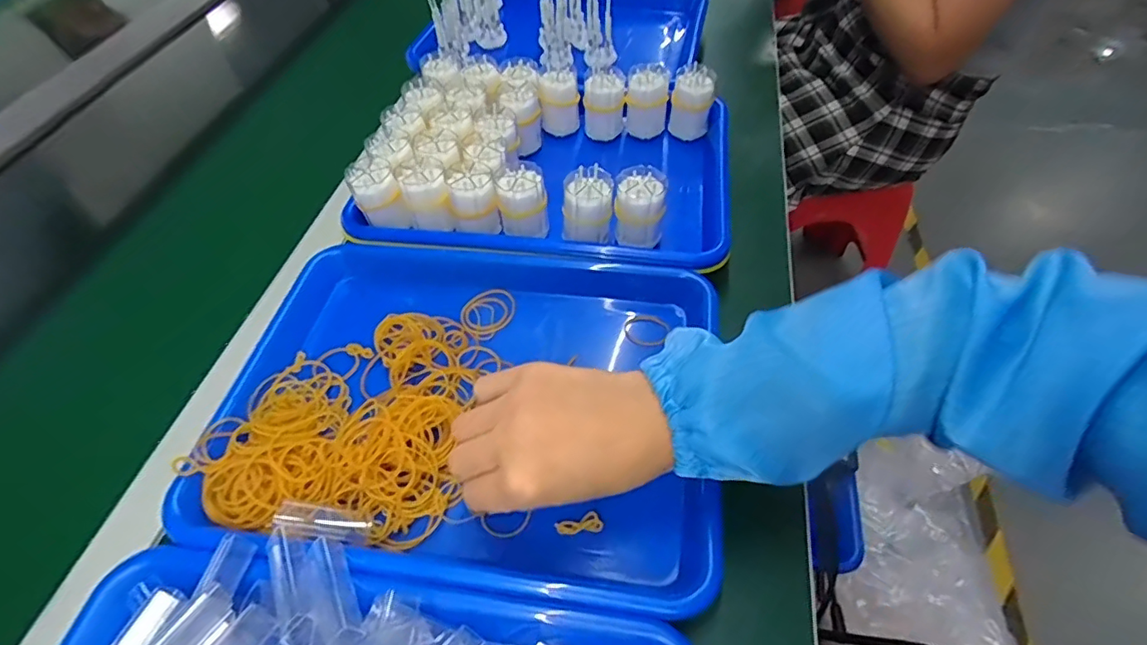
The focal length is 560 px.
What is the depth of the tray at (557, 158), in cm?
50.5
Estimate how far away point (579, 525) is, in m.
0.337
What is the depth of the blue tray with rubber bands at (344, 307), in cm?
40.0
